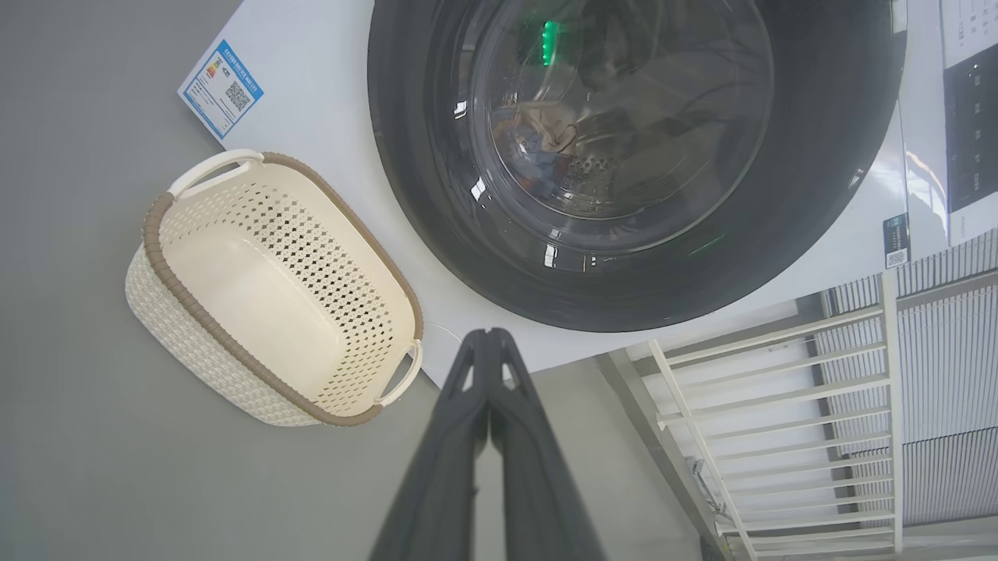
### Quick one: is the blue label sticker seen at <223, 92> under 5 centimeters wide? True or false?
False

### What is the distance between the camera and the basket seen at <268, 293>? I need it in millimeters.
Its depth is about 489 millimeters.

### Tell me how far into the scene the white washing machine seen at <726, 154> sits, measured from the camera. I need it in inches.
15.1 inches.

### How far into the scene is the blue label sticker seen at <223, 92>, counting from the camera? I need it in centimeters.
About 44.4 centimeters from the camera.

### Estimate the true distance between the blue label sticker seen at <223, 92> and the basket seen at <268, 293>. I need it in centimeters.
Looks like 25.1 centimeters.

